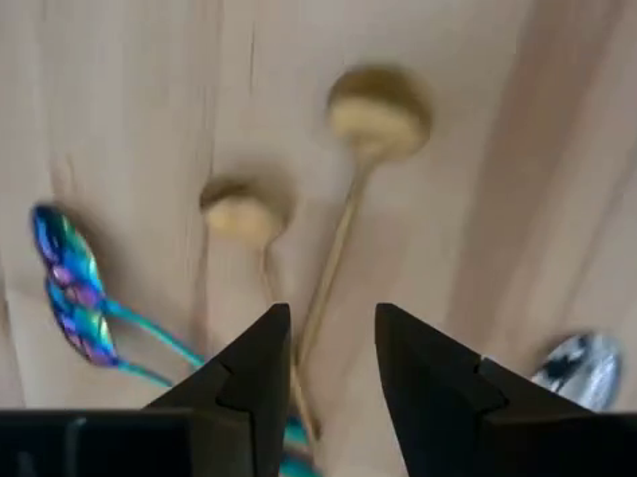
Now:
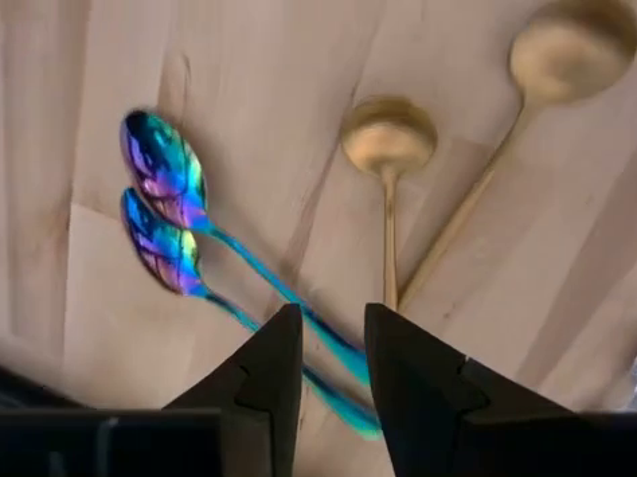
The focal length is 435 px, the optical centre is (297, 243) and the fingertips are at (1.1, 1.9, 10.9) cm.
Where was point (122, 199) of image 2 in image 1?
[45, 283]
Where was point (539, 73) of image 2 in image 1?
[358, 135]
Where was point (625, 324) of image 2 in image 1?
[517, 353]
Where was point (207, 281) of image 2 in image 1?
[125, 354]
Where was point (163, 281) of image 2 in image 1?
[89, 358]
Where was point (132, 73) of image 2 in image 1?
[28, 170]
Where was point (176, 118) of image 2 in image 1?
[72, 207]
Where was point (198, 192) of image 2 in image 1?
[97, 277]
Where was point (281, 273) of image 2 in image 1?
[189, 338]
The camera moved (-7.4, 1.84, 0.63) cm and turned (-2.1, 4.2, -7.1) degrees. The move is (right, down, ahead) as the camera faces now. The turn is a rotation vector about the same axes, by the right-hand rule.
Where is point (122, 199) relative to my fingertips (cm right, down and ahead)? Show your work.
Match in image 1: (45, 283)
Lens distortion: small
Without the rotation = (45, 283) rotated by (2.1, -4.2, 7.1) degrees = (-1, 234)
Shift in x = -1 - 122 = -123 px
Pixels from centre = -1 - 297 = -298 px
Depth = (focal length * move right - pixels from centre * move ahead) / shift = (435 * (-7.4) - (-298) * 0.63) / (-123) = (-3219 - (-187.74)) / (-123) = -3031.26 / (-123) = 24.6 cm
Right of the camera = (x - centre x) * depth / focal length = (122 - 297) * 24.6 / 435 = -9.9 cm
Down from the camera = (y - centre y) * depth / focal length = (199 - 243) * 24.6 / 435 = -2.5 cm
From the fingertips = (right, down, depth) - fingertips = (-9.9, -2.5, 24.6) - (1.1, 1.9, 10.9) = (-11.0, -4.4, 13.7) cm
Between the fingers? no
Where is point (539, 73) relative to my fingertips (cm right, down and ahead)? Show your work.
Match in image 1: (358, 135)
Lens distortion: small
Without the rotation = (358, 135) rotated by (2.1, -4.2, 7.1) degrees = (340, 125)
Shift in x = 340 - 539 = -199 px
Pixels from centre = 340 - 297 = 43 px
Depth = (focal length * move right - pixels from centre * move ahead) / shift = (435 * (-7.4) - 43 * 0.63) / (-199) = (-3219 - 27.09) / (-199) = -3246.09 / (-199) = 16.3 cm
Right of the camera: about 9.2 cm
Down from the camera: about -6.5 cm
From the fingertips = (right, down, depth) - fingertips = (9.2, -6.5, 16.3) - (1.1, 1.9, 10.9) = (8.1, -8.4, 5.4) cm
Between the fingers? no
